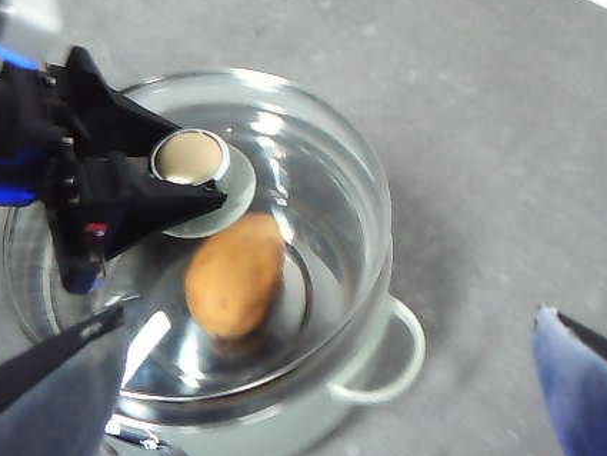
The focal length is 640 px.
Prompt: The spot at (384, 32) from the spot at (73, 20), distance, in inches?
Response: 13.5 in.

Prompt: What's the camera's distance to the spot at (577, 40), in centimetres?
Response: 68.3 cm.

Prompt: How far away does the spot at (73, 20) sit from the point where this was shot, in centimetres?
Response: 71.4 cm.

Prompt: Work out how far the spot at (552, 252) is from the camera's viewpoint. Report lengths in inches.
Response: 22.0 in.

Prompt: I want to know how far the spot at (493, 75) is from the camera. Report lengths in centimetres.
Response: 66.2 cm.

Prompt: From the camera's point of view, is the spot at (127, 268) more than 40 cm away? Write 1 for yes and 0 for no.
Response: 1

